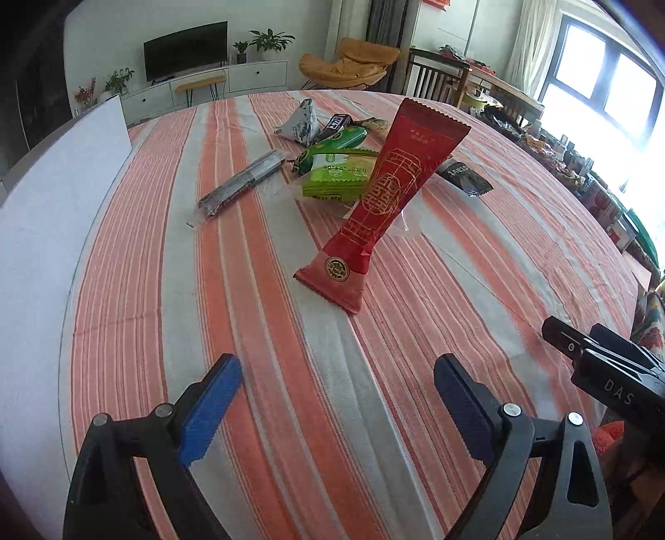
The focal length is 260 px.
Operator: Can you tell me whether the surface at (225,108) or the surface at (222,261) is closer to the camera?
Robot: surface at (222,261)
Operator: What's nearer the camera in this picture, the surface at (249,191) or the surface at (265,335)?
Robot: surface at (265,335)
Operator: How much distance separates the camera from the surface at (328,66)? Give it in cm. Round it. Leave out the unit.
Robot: 149
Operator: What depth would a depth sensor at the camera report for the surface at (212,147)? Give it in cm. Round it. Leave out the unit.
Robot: 25
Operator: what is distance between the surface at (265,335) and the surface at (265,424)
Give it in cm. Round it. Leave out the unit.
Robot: 5
